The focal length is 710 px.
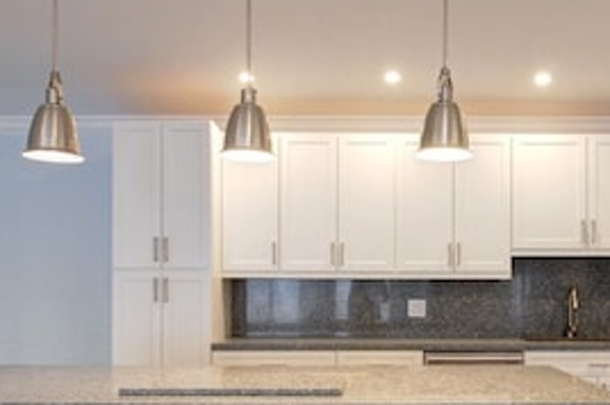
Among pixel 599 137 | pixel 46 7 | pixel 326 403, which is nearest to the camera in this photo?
pixel 326 403

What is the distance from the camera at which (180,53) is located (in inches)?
161

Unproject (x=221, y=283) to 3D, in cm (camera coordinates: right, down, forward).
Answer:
(-52, 53, 452)

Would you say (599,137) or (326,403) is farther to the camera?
(599,137)

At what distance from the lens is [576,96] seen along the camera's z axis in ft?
15.0

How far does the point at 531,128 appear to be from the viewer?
16.2ft

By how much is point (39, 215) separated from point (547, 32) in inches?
142

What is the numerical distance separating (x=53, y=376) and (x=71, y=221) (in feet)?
9.25

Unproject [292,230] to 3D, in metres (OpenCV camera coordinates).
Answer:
(-0.07, 0.20, 4.56)

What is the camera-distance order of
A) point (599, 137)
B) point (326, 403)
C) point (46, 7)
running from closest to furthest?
1. point (326, 403)
2. point (46, 7)
3. point (599, 137)

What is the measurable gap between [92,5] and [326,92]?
5.04ft

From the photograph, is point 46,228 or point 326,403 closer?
point 326,403

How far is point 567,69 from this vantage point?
412cm

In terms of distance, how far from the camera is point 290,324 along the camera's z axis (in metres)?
4.84

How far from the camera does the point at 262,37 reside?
12.6 feet

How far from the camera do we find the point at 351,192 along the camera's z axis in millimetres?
4578

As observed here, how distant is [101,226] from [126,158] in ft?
3.34

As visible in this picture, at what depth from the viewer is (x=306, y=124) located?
16.6 feet

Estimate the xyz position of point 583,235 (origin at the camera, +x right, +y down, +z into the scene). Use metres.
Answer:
(1.81, 0.22, 4.46)

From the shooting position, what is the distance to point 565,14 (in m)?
3.51

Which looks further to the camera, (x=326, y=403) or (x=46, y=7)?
(x=46, y=7)

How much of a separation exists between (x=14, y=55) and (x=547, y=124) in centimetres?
337

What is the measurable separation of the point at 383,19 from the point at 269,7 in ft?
1.82
